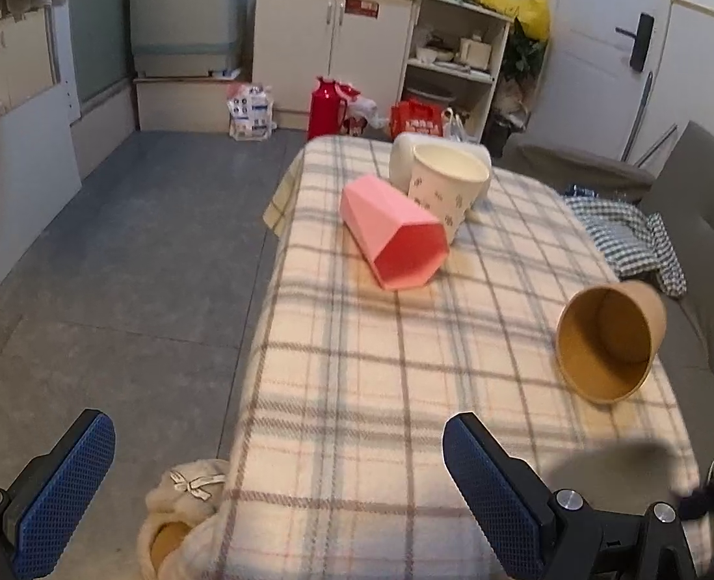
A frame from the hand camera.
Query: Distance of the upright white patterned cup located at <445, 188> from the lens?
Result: About 12.8 in.
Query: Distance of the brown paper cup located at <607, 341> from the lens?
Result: About 12.6 in.
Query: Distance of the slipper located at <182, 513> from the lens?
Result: About 16.9 in.
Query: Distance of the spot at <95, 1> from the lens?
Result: About 39.9 in.
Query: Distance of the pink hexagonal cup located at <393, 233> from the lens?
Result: About 11.0 in.
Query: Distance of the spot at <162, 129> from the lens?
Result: About 65.9 in.
